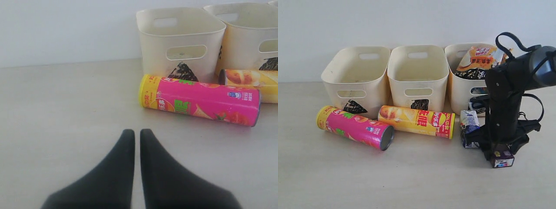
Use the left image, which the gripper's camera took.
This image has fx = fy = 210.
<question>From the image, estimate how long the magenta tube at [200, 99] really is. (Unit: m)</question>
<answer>0.209 metres.</answer>
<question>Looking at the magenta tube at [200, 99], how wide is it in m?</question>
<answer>0.063 metres.</answer>
